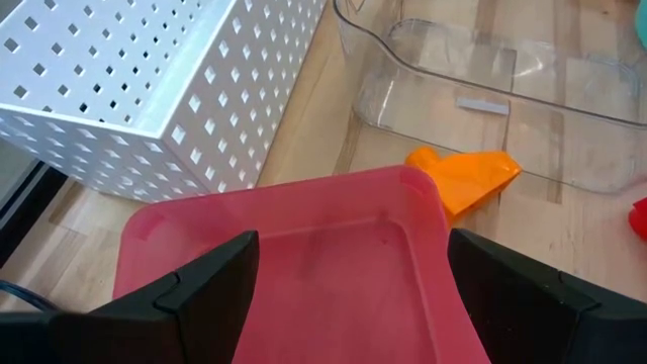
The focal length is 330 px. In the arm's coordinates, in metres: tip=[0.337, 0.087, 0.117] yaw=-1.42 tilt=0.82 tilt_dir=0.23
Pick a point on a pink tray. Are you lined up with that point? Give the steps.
Pink tray: pixel (356, 303)
Where the gripper would land if it went straight down: (357, 298)
Error right in the picture: about -0.001 m
Error up in the picture: about -0.004 m
Picture right, in the arm's axes = (cos(yaw), sin(yaw)) = (cos(-1.42), sin(-1.42)) = (0.150, -0.989)
Picture up, in the arm's axes = (-sin(yaw), cos(yaw)) = (0.989, 0.150)
Move = error right * picture right + error up * picture up = -0.001 * (0.150, -0.989) + (-0.004) * (0.989, 0.150) = (-0.004, 0.000) m
New position = tip + move = (0.337, 0.087) + (-0.004, 0.000) = (0.333, 0.087) m
Distance to move = sqrt((-0.004)^2 + 0.000^2) = 0.004 m
Lined up (within 0.02 m)? 0.004 < 0.02, so yes
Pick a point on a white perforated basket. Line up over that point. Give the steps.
White perforated basket: pixel (147, 82)
Where the gripper would land if it went straight down: (357, 298)
Error right in the picture: about -0.195 m
Error up in the picture: about 0.197 m
Picture right, in the arm's axes = (cos(yaw), sin(yaw)) = (cos(-1.42), sin(-1.42)) = (0.150, -0.989)
Picture up, in the arm's axes = (-sin(yaw), cos(yaw)) = (0.989, 0.150)
Move = error right * picture right + error up * picture up = -0.195 * (0.150, -0.989) + 0.197 * (0.989, 0.150) = (0.166, 0.222) m
New position = tip + move = (0.337, 0.087) + (0.166, 0.222) = (0.503, 0.309) m
Distance to move = sqrt(0.166^2 + 0.222^2) = 0.277 m
Lined up already (within 0.02 m)? 0.277 >= 0.02, so no
